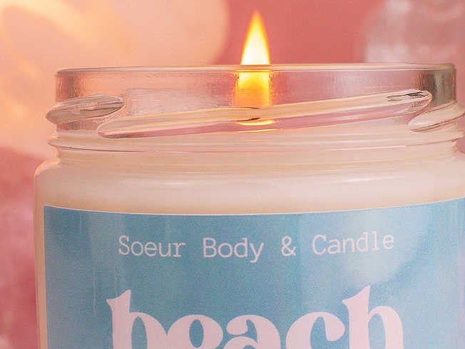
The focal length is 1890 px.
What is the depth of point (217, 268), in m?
0.313
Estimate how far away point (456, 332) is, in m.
0.333
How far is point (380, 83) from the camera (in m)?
0.323
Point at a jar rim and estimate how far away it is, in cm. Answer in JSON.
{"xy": [248, 97], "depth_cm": 31.8}
